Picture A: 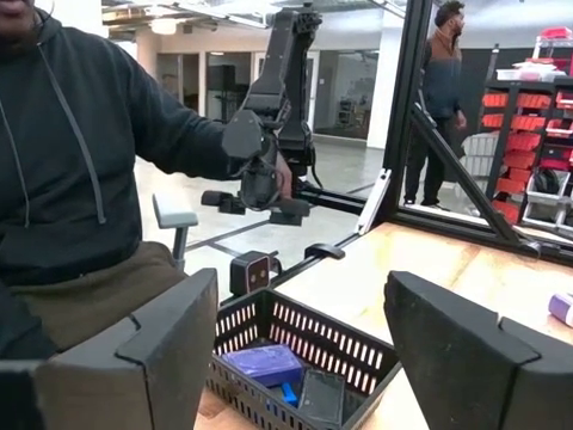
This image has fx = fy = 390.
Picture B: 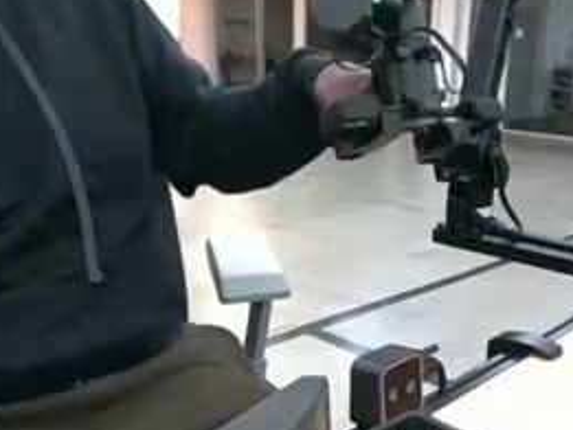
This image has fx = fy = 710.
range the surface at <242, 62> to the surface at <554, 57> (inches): 79
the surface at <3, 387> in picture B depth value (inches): 20
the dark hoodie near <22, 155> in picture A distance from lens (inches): 17
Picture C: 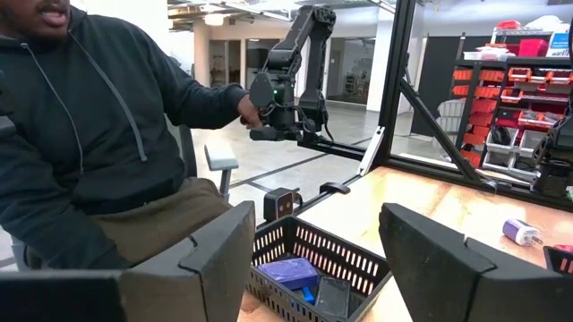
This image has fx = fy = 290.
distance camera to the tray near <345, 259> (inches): 13
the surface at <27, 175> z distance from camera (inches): 15
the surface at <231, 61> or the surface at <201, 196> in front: surface at <201, 196>
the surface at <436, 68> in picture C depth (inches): 138
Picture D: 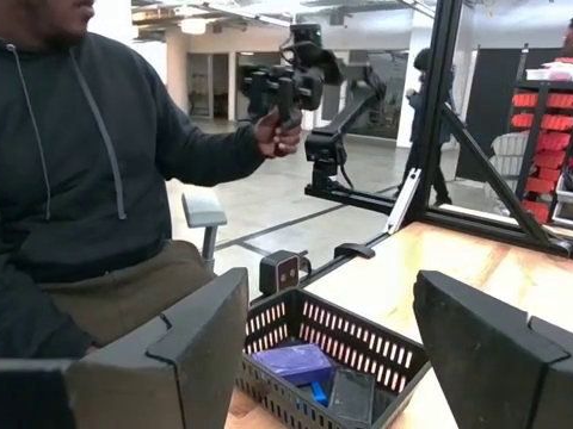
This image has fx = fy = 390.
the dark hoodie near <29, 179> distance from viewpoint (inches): 17
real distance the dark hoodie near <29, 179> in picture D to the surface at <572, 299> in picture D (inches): 27
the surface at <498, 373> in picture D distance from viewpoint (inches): 3
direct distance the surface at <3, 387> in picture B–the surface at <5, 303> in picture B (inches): 2
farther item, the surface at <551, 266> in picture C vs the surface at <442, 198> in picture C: surface at <442, 198> in picture C
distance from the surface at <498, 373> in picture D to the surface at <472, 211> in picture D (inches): 32
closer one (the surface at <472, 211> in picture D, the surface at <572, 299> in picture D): surface at <572, 299> in picture D
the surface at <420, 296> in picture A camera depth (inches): 3
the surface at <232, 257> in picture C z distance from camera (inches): 3
